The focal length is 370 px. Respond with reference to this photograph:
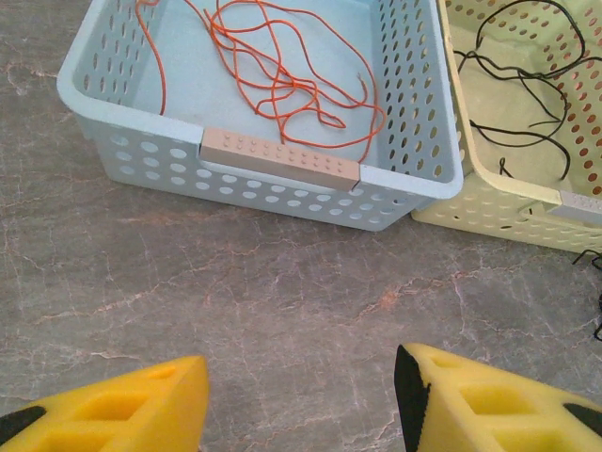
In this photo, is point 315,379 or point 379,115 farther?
point 379,115

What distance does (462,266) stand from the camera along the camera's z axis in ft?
0.95

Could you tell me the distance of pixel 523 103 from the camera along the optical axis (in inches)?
15.80

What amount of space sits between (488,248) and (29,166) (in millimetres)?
338

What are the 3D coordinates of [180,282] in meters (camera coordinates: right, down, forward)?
(-0.070, 0.033, 0.223)

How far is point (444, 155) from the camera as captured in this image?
22.1 centimetres

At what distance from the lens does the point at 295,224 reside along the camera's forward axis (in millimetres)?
262

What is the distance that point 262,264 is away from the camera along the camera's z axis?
0.798 feet

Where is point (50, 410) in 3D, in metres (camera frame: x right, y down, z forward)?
(-0.042, 0.032, 0.063)

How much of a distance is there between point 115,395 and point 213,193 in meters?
0.17

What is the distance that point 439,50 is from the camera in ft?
0.83

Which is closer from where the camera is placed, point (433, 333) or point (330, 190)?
point (330, 190)

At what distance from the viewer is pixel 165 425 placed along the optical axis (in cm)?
6.7

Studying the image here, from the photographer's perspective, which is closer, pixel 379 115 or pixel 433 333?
pixel 433 333

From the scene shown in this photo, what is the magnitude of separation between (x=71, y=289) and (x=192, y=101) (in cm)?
15.4

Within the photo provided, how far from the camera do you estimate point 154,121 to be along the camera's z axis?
16.5cm

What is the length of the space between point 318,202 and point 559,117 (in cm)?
33.1

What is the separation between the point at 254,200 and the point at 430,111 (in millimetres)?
131

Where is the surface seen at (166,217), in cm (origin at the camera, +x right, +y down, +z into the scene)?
(-8.3, -0.6, 23.7)

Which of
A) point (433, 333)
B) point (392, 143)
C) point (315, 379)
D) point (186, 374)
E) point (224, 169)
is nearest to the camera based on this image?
point (186, 374)

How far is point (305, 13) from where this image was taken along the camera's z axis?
353 mm

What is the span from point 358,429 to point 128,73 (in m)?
0.26

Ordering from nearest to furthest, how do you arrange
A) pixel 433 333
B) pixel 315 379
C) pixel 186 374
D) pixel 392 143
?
pixel 186 374 → pixel 315 379 → pixel 433 333 → pixel 392 143
